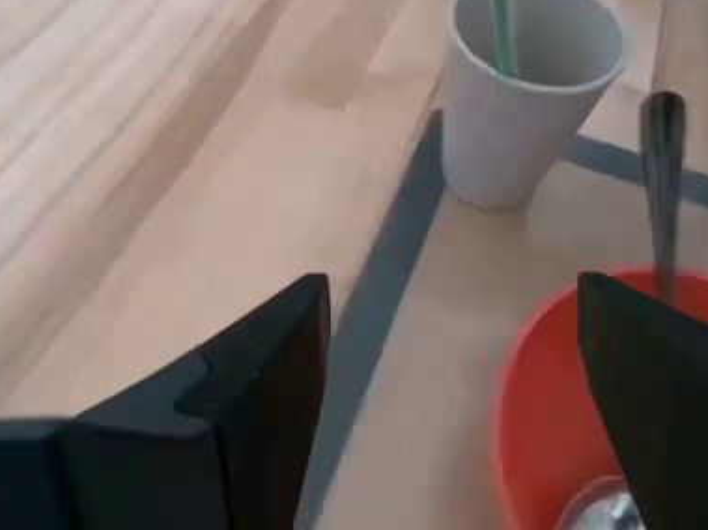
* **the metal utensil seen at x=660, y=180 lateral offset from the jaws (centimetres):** 9 to the right
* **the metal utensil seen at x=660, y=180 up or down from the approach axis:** down
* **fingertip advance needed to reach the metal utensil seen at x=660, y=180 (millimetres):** 140
